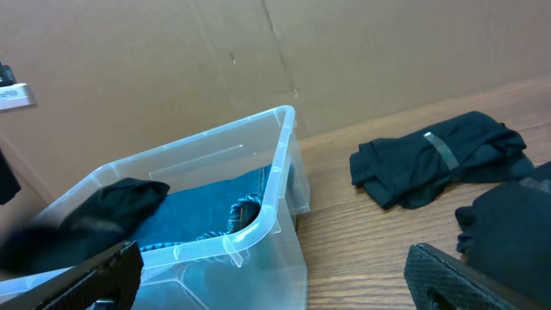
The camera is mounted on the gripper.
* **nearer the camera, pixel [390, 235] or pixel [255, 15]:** pixel [390, 235]
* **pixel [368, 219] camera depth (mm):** 358
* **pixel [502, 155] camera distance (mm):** 319
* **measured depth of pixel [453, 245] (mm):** 284
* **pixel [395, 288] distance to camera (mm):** 268
